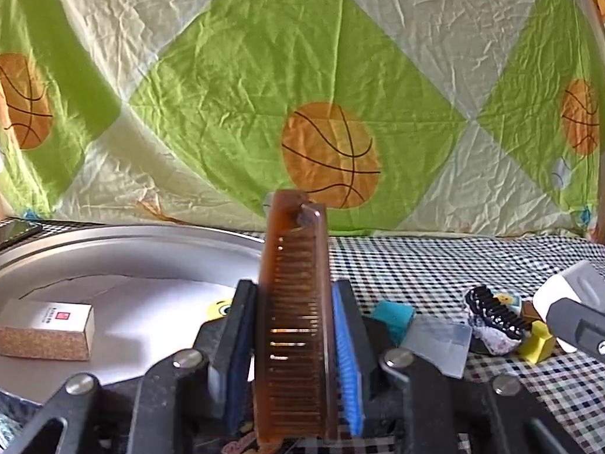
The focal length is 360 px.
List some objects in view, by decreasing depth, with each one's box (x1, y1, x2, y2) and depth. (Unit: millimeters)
- black hair clip: [465, 285, 528, 341]; 268 mm
- teal block: [371, 301, 415, 344]; 266 mm
- yellow block: [517, 321, 556, 364]; 229 mm

